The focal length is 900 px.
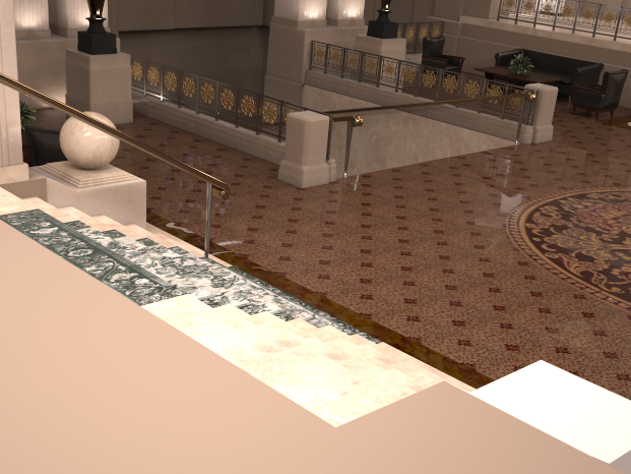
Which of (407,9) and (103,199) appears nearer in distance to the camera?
(103,199)

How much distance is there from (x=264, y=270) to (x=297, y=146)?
2902 mm

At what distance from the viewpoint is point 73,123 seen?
7.58 metres

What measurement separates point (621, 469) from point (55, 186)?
4.85m

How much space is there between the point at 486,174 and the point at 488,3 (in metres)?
8.91

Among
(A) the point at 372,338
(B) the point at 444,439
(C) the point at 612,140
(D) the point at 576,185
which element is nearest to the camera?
(B) the point at 444,439

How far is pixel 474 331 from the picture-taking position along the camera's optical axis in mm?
7373

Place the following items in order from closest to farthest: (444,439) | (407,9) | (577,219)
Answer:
(444,439) → (577,219) → (407,9)

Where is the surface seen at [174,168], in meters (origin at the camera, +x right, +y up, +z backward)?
(-1.75, 0.84, -11.21)

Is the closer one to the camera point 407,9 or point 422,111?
point 422,111

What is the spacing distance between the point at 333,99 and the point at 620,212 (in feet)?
23.0

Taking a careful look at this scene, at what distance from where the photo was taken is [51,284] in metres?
5.16

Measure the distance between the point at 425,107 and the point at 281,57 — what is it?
11.7ft

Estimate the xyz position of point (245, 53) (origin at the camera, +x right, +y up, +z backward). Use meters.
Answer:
(-1.96, 5.04, -25.53)

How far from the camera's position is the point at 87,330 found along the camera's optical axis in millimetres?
4644

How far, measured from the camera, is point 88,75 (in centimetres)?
1265

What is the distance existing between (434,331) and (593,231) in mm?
3689

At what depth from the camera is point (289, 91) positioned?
17481 millimetres

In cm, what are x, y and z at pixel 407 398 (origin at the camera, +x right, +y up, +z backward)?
(44, -77, -425)

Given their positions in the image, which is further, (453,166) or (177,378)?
(453,166)

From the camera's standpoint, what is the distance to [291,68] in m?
17.4

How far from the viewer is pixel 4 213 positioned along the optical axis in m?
6.26

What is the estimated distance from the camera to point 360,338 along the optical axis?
6.37 m
